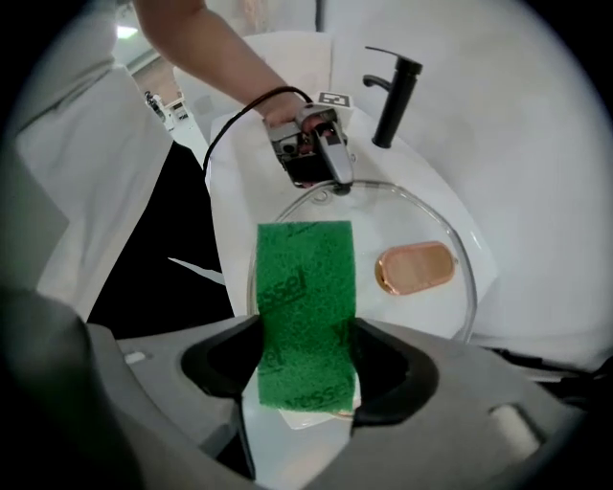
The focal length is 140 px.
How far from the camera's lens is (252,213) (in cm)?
20.0

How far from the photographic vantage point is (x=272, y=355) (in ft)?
0.296

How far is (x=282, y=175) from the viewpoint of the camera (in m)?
0.225

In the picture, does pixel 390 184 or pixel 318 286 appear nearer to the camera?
pixel 318 286

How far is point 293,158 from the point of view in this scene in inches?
8.84

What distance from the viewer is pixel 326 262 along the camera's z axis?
101 millimetres

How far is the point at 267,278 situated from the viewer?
3.90 inches

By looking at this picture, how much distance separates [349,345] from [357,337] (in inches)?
0.50

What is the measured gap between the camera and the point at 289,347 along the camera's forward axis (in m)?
0.091

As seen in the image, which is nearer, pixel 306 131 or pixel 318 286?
pixel 318 286

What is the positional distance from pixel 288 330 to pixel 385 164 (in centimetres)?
29.7

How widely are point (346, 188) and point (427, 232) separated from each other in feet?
0.459

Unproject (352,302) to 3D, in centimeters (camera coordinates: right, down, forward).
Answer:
(3.2, 4.4, 9.6)

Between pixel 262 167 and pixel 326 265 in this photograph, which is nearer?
pixel 326 265

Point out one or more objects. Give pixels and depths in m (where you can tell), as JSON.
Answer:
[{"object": "lid", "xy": [412, 215], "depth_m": 0.190}, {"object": "sponge", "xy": [305, 307], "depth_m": 0.096}, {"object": "copper-coloured oval drain", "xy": [414, 269]}]

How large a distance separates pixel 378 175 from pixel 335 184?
102mm

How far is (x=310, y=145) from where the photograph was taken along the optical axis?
209 mm

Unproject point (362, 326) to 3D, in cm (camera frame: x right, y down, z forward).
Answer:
(3.6, 5.6, 8.3)
